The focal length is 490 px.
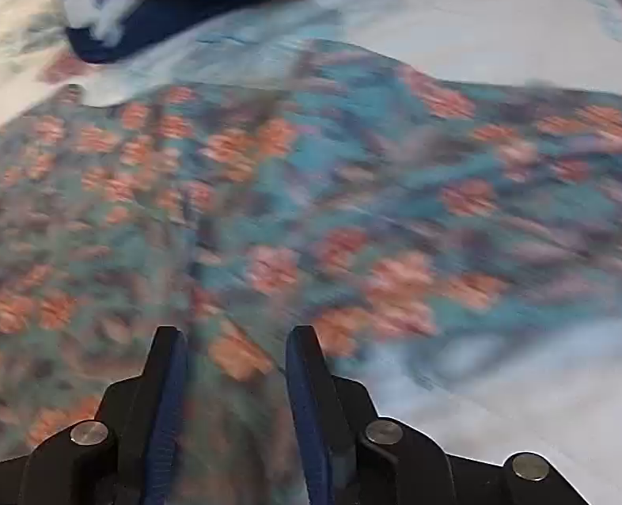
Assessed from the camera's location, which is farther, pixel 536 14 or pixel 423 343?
pixel 536 14

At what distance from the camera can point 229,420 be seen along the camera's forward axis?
131 mm

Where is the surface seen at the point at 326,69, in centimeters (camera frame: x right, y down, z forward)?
(0.7, -6.9, 17.8)

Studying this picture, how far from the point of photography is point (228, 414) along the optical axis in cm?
13.2

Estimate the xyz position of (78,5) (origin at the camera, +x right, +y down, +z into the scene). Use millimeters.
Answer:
(-145, -158, 257)

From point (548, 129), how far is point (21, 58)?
718 millimetres

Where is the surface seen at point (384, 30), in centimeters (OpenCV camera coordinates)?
(4.3, -11.6, 24.0)

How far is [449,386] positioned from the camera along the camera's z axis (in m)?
0.129

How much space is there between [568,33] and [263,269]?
0.213 metres

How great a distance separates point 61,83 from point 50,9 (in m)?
0.416

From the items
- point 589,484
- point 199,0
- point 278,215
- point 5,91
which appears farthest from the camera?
point 5,91

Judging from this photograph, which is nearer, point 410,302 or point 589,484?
point 589,484

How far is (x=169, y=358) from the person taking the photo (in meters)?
0.102

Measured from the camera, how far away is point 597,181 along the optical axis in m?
0.157

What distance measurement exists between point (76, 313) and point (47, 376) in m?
0.028

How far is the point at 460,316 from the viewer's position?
14.0cm

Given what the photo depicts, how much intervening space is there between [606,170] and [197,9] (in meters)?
0.260

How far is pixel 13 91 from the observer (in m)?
0.391

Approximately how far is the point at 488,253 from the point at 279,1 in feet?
0.720

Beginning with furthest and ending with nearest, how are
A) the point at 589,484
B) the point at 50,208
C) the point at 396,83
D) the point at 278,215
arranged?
the point at 50,208
the point at 396,83
the point at 278,215
the point at 589,484

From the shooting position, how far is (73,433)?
7.3 cm

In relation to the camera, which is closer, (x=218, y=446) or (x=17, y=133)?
(x=218, y=446)

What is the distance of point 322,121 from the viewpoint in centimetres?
17.2
